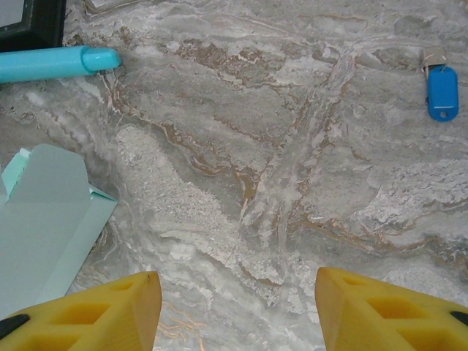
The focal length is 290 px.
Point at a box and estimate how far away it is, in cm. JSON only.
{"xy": [45, 230], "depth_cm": 22.6}
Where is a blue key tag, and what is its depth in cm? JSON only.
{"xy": [442, 91], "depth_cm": 23.9}
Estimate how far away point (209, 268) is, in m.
0.255
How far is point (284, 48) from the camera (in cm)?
28.9
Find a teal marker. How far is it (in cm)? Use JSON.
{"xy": [58, 62], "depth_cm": 31.7}
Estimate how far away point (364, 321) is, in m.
0.061
